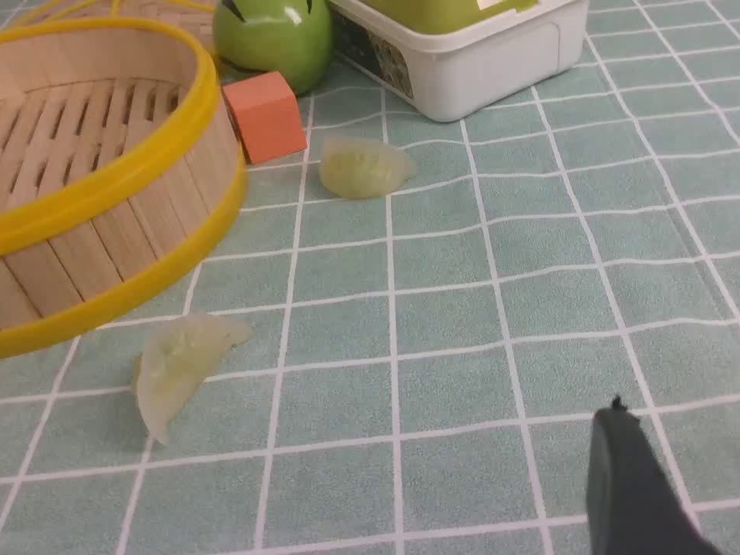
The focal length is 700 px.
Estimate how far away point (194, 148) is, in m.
0.33
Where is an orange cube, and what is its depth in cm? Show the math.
Pixel: (261, 99)
Edge pixels: (253, 77), (280, 157)
Size in the image = sqrt((280 - 253)^2 + (157 - 77)^2) = 84 px
True size: about 4.7 cm
Depth = focal length * true size / size in the image = 700 * 4.7 / 84 = 39.2 cm
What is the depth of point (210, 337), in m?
0.31
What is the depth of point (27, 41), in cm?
42.4
